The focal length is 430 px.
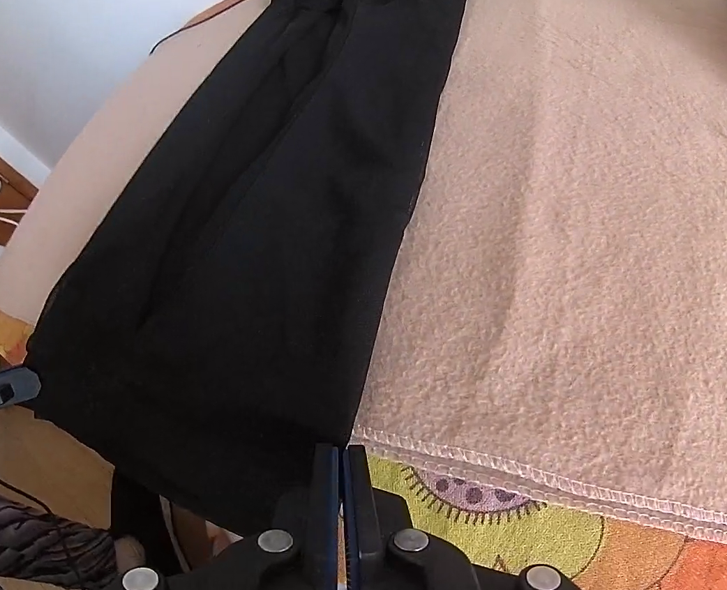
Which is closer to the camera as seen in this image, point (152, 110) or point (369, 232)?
point (369, 232)

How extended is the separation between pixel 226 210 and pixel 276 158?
35 millimetres

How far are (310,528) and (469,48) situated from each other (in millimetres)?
246

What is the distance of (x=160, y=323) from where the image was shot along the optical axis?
6.80 inches

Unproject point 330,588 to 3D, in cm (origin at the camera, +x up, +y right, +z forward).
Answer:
(-5.0, -0.5, 6.2)

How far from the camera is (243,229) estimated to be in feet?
0.591

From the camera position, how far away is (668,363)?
10.1 cm

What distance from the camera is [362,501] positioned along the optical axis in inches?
3.37

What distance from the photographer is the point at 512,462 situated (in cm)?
10.5

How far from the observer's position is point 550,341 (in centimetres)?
11.8

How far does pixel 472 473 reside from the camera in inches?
4.24

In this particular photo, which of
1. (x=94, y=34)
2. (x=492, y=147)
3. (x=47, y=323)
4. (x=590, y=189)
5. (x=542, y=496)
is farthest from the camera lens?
(x=94, y=34)

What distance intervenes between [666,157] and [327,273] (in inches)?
5.77

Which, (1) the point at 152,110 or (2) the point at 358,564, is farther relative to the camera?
(1) the point at 152,110

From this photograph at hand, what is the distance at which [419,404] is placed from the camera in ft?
0.404

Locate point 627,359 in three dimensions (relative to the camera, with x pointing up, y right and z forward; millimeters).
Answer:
(-17, 77, 107)

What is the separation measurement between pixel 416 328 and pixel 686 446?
9.2 centimetres

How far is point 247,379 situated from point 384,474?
0.061 metres

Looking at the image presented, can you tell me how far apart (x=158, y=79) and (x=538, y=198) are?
0.470 meters

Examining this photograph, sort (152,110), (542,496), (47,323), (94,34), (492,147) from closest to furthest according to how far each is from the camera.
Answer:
(542,496) < (492,147) < (47,323) < (152,110) < (94,34)

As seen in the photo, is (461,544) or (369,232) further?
(369,232)

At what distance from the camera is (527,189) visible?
14.9 cm

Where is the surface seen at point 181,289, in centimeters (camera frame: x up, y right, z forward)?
(0.4, -8.1, 17.9)
